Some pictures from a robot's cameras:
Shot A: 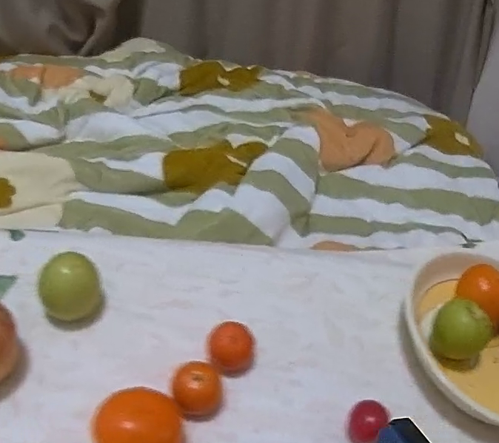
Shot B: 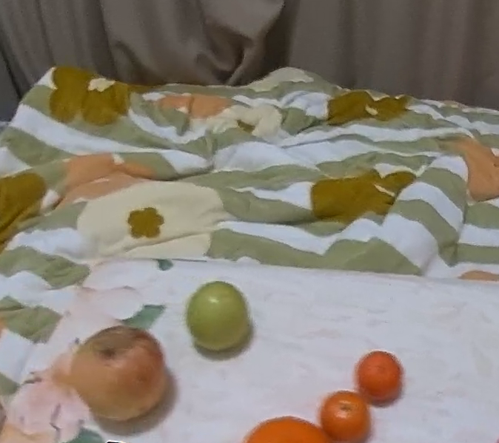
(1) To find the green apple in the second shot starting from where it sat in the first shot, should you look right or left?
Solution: Right.
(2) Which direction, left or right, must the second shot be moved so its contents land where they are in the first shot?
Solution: Left.
